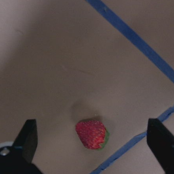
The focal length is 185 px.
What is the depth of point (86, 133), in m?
0.20
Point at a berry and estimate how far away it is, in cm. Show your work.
Position in the image: (93, 134)
Opposite edges: (85, 119), (101, 148)
Span in pixels = sqrt((101 - 85)^2 + (148 - 119)^2) = 33 px
True span: about 3.8 cm
Depth = focal length * true span / span in pixels = 185 * 3.8 / 33 = 21.3 cm
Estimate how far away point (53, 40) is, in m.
0.19
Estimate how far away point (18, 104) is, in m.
0.21
